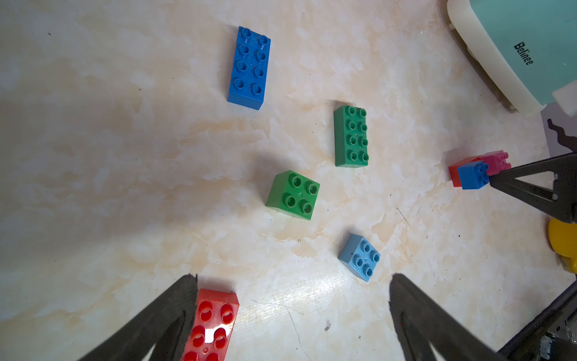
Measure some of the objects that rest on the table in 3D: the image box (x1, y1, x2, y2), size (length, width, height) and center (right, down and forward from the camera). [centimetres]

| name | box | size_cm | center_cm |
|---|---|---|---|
| green toy brick | [266, 170, 320, 220] | [3.5, 3.1, 4.2] | [0.0, 1.3, 18.5] |
| light blue toy brick | [338, 234, 380, 282] | [3.3, 3.3, 2.2] | [7.6, 7.8, 22.0] |
| green toy brick | [334, 105, 369, 168] | [6.2, 3.4, 2.3] | [6.9, -4.5, 22.9] |

